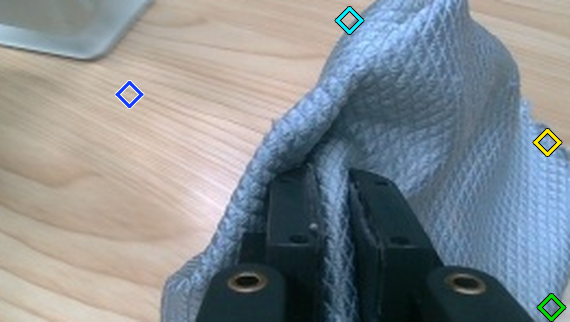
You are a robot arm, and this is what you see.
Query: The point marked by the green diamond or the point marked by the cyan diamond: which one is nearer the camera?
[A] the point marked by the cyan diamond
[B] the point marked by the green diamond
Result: B
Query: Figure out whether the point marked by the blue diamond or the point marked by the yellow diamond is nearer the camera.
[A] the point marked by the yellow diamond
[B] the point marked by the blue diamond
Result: A
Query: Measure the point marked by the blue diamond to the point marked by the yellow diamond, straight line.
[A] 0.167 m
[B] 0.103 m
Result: A
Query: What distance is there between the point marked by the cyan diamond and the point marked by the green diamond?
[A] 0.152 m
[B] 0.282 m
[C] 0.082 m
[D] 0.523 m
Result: A
